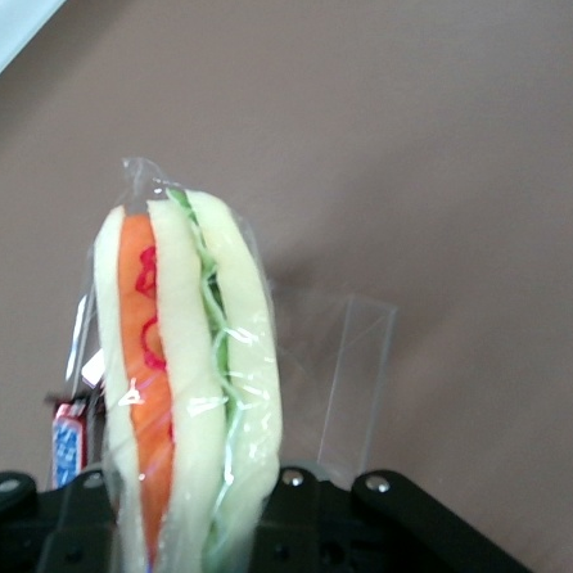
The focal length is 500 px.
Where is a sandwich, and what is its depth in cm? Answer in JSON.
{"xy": [184, 308], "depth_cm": 12.1}
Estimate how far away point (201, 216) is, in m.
0.133
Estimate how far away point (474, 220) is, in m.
0.439
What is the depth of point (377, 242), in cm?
44.6
